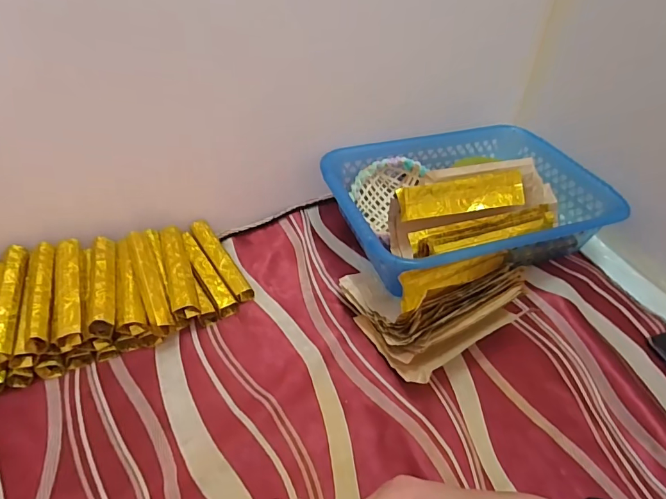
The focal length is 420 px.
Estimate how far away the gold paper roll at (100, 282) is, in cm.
45.2
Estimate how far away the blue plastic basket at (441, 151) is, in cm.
54.2
